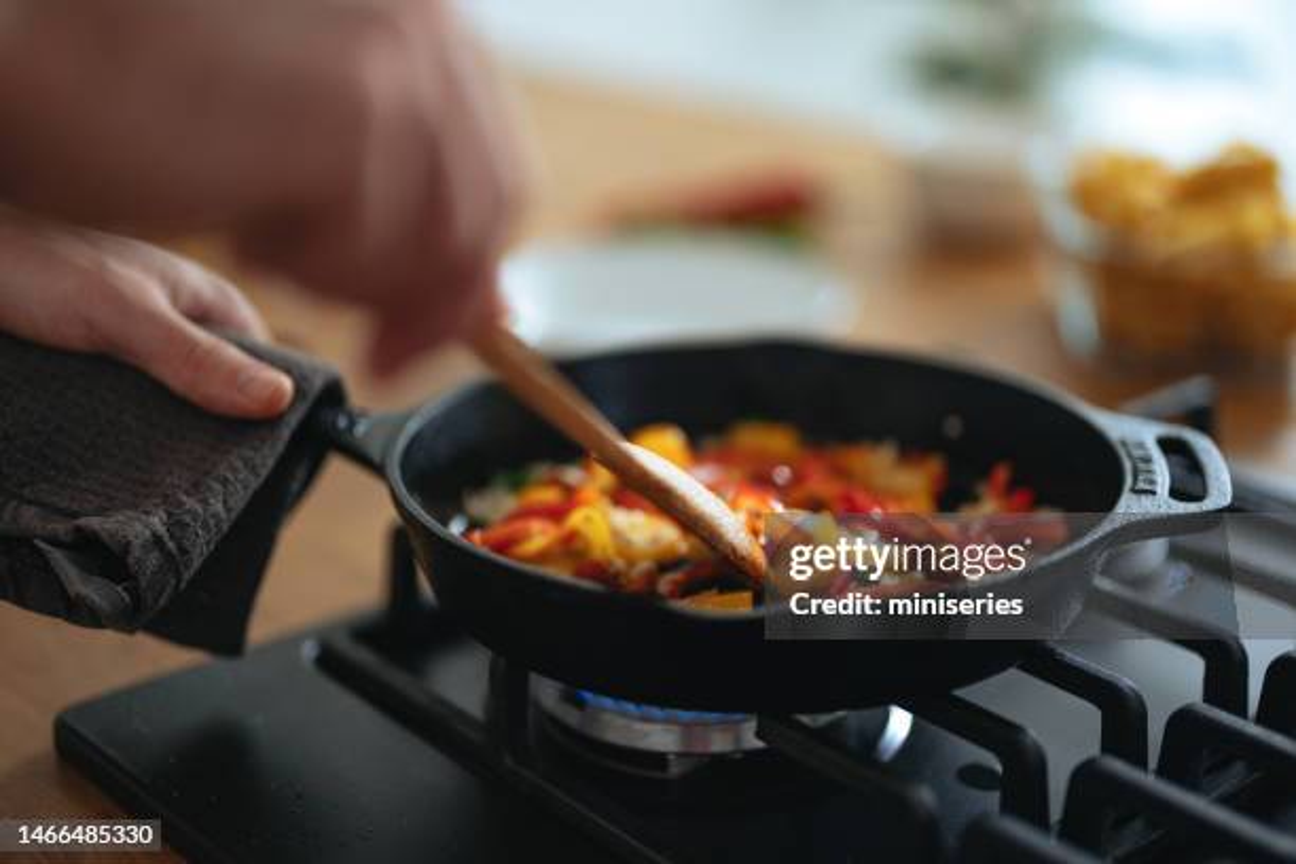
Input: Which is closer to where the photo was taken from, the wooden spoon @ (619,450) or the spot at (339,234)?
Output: the spot at (339,234)
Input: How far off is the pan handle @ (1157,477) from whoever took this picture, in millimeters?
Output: roughly 781 millimeters
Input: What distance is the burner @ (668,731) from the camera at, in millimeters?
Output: roughly 776 millimeters
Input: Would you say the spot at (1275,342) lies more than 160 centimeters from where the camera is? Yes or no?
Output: no
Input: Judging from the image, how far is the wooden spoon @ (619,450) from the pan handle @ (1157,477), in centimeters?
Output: roughly 18.6 centimeters
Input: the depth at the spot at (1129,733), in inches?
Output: roughly 28.7 inches
